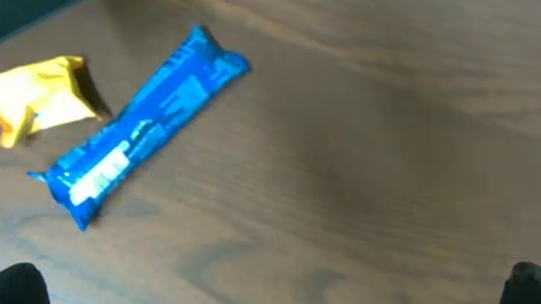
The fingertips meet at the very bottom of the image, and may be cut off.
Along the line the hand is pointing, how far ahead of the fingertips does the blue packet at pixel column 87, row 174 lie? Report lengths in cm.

Roughly 21.7cm ahead of the tips.

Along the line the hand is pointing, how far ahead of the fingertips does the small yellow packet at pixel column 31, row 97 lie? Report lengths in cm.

Roughly 26.0cm ahead of the tips.

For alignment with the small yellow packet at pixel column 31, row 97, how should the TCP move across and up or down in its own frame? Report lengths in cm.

Move the gripper 17.9cm to the left and 5.7cm down.

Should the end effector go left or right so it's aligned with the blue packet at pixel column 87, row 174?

It's left for the blue packet at pixel column 87, row 174.

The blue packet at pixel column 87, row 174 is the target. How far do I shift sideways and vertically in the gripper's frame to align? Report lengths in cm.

The in-plane displacement from the gripper axis to the blue packet at pixel column 87, row 174 amounts to 12.7cm to the left and 9.7cm down.

